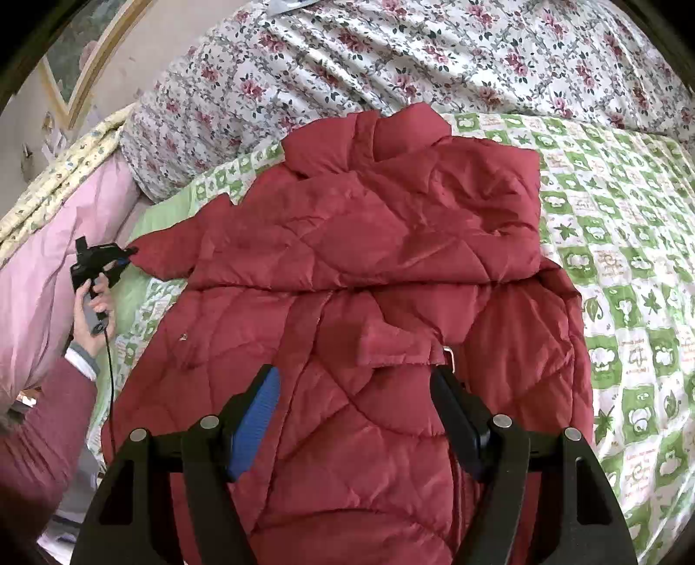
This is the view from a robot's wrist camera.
| how much farther the quilted dark-red padded jacket at 369,270 is than the surface at 334,402 (millimetres) | 39 |
| distance camera to the surface at 339,266 (millimetres) | 236 |
| the surface at 335,91 depth value (millimetres) | 372 |
| distance the quilted dark-red padded jacket at 369,270 to the surface at 339,266 (millimetres) | 30 |
